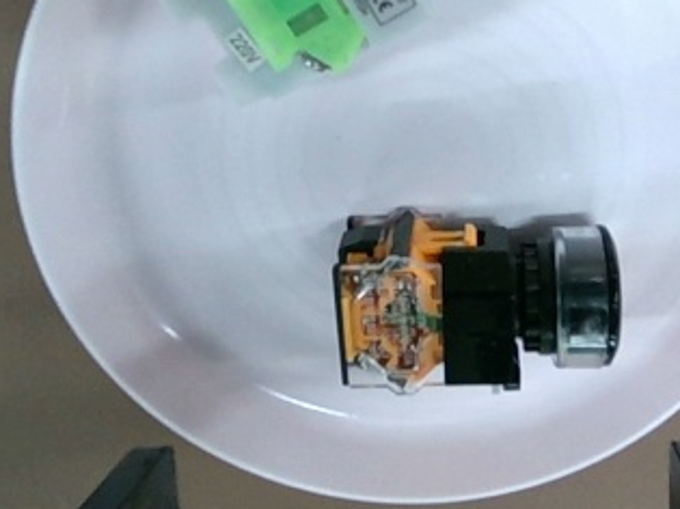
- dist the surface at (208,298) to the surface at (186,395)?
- Around 1.0 inches
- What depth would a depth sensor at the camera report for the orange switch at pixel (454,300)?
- Around 7.6 inches
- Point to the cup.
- I'd need a view that shows the cup, and this one doesn't.
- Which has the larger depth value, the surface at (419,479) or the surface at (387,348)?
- The surface at (419,479)
